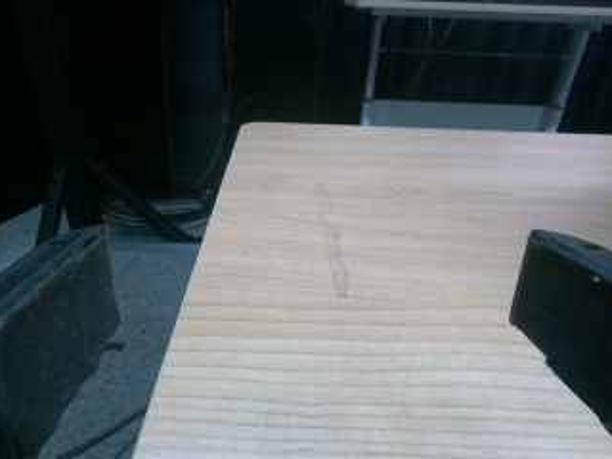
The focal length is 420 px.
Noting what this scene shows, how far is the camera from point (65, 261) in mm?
73

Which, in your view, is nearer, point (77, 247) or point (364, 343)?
point (77, 247)

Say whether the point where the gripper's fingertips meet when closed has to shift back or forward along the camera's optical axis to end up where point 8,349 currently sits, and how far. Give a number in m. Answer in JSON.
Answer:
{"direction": "back", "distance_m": 0.057}

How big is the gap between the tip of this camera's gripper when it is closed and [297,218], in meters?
0.17

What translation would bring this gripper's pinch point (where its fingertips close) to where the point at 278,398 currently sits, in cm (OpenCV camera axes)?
(-1.2, 5.7, 4.4)

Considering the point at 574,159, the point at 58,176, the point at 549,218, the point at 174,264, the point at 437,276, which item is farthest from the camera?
the point at 174,264

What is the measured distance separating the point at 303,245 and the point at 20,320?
0.665ft

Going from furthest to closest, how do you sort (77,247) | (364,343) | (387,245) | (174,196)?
(174,196) > (387,245) > (364,343) > (77,247)

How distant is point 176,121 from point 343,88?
2.212 feet

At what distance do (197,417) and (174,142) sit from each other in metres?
1.57

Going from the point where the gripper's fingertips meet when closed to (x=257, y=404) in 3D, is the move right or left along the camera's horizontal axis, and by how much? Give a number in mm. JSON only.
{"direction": "left", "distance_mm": 20}

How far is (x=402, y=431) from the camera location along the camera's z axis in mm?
150

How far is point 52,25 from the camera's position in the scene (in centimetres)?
102.2

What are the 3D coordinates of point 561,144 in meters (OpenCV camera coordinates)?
(0.287, -0.096, 0.488)

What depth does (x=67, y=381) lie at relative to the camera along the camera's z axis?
0.07 m

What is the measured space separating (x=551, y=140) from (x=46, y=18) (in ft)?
3.77

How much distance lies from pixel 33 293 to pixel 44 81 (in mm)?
1271

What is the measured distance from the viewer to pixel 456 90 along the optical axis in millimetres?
1633

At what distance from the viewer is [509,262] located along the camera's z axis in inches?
10.05

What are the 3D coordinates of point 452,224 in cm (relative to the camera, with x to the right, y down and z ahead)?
(10.0, -0.3, 29.4)

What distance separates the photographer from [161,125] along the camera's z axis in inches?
57.34

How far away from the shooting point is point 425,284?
0.754ft

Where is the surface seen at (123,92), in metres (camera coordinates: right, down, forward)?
(-0.621, -0.465, 1.365)

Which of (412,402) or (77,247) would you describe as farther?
(412,402)

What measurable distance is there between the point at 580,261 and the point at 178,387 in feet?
0.46

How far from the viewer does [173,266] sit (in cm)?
135.9

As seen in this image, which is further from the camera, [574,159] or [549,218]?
[574,159]
